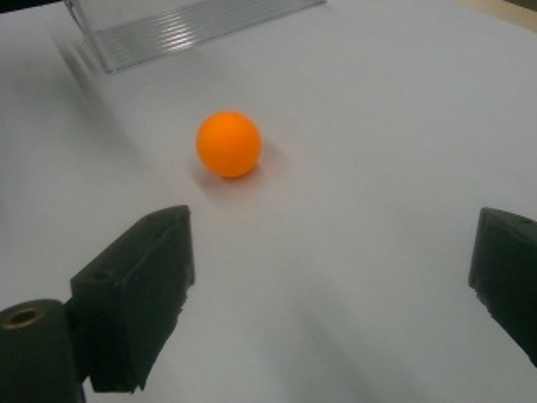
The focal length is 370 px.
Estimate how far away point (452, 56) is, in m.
0.33
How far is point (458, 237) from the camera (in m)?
0.21
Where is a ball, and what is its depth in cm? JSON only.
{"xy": [229, 145], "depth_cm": 21.4}
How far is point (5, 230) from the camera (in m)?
0.22
